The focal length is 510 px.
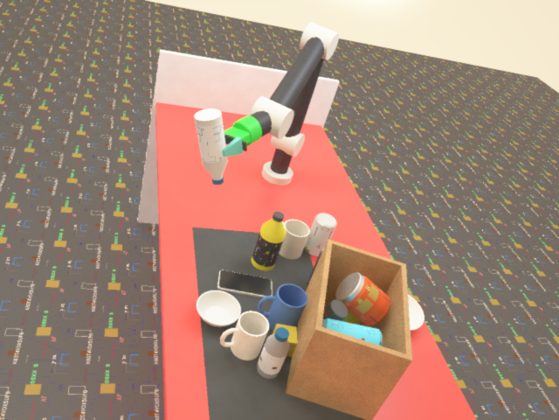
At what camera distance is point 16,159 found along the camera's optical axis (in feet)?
8.356

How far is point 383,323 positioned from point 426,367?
186 millimetres

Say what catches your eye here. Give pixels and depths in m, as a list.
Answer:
- phone (244, 283): 1.367 m
- bottle (269, 242): 1.381 m
- mug (244, 340): 1.148 m

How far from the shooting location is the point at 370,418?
1142 millimetres

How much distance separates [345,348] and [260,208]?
724mm

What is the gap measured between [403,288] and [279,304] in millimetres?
291

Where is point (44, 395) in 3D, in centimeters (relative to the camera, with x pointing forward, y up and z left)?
(163.8, -60.2, 76.0)

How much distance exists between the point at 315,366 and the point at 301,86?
0.749 meters

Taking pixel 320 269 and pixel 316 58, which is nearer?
pixel 320 269

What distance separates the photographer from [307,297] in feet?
4.231

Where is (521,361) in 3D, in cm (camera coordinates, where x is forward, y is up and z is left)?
(237.5, -68.8, -109.9)

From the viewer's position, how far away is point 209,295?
4.193ft

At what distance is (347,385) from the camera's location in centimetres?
109.4

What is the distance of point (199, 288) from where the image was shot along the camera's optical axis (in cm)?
132.2

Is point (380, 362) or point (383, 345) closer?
point (380, 362)

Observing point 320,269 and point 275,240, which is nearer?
point 320,269

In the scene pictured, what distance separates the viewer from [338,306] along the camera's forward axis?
1177 mm

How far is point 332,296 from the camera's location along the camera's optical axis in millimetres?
1349
